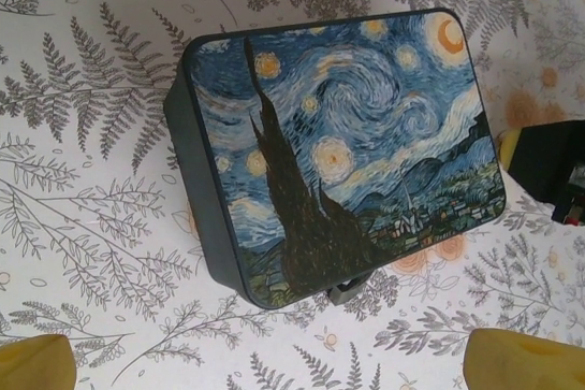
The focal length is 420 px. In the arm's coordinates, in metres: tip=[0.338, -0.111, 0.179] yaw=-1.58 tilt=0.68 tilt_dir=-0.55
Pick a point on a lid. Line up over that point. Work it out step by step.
Lid: at (344, 144)
Going straight down, the gripper lands at: (161, 288)
Offset right in the image ≈ 0.077 m
Offset up in the image ≈ 0.074 m
Image right, in the arm's axes = (cos(yaw), sin(yaw)) = (cos(-1.58), sin(-1.58)) = (-0.009, -1.000)
Image up, in the arm's axes = (-sin(yaw), cos(yaw)) = (1.000, -0.009)
Move = offset right × image right + offset up × image up = 0.077 × (-0.009, -1.000) + 0.074 × (1.000, -0.009) = (0.073, -0.078) m
Goal = tip + move = (0.338, -0.111) + (0.073, -0.078) = (0.411, -0.189) m
Distance to move = √(0.073² + (-0.078)²) = 0.107 m
Lined up before the move (within 0.02 m)? 0.107 ≥ 0.02, so no
